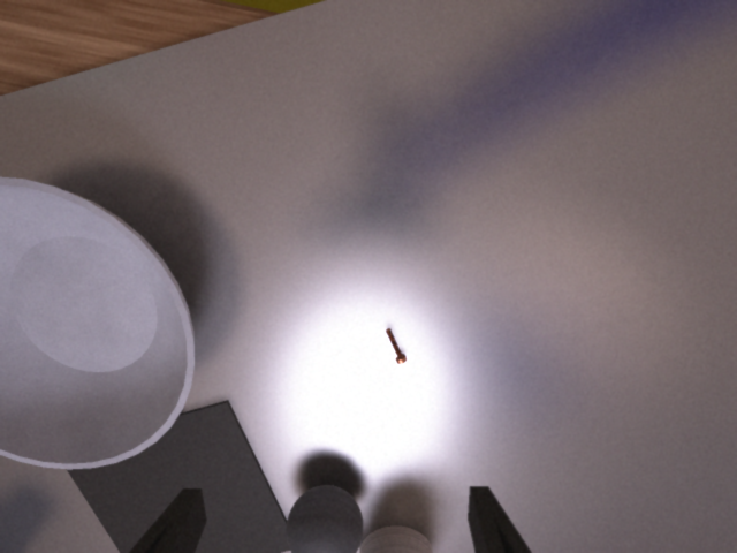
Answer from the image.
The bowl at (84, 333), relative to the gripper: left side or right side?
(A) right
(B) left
B
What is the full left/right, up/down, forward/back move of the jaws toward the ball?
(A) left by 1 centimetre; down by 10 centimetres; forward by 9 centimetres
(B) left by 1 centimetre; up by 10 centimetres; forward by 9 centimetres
A
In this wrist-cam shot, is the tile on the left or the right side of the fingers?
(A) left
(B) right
A
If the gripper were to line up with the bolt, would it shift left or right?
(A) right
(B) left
A
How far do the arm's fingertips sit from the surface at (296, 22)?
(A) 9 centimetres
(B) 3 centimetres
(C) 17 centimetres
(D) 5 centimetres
C
